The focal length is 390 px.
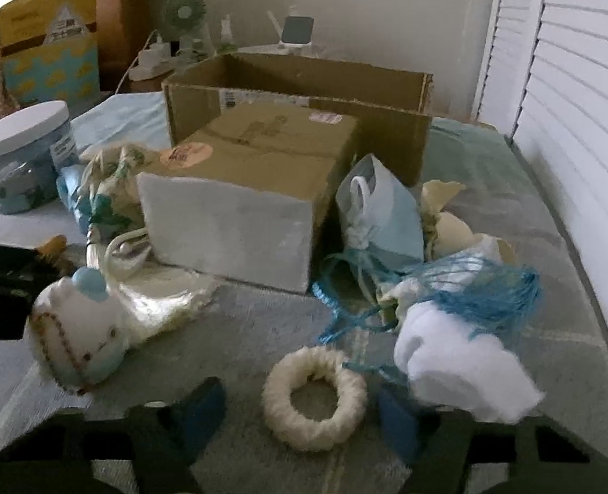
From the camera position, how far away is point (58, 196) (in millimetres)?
301

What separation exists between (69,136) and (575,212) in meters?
0.444

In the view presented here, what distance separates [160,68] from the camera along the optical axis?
2.803ft

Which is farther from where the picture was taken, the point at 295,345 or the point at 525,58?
the point at 525,58

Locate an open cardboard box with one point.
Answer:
[300,89]

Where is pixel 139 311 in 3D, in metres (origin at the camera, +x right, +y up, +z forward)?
(-0.082, -0.030, 0.184)

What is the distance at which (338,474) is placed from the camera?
132 mm

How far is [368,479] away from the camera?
0.130 meters

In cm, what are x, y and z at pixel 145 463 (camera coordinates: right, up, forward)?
(-2.9, -3.8, 6.1)

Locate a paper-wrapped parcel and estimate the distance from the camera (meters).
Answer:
(246,186), 0.182 meters

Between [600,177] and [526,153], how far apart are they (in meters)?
0.189

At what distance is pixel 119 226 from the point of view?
0.230 m

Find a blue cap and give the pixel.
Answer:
(90, 284)

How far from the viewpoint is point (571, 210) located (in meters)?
0.294

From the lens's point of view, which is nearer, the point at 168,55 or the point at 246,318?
the point at 246,318

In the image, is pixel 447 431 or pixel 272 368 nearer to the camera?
pixel 447 431

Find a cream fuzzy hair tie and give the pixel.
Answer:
(314,405)

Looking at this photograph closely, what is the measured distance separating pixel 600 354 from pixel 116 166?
1.044 ft

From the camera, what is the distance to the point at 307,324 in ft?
0.634

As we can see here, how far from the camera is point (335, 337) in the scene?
0.186 m

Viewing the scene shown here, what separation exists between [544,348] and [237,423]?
0.161m
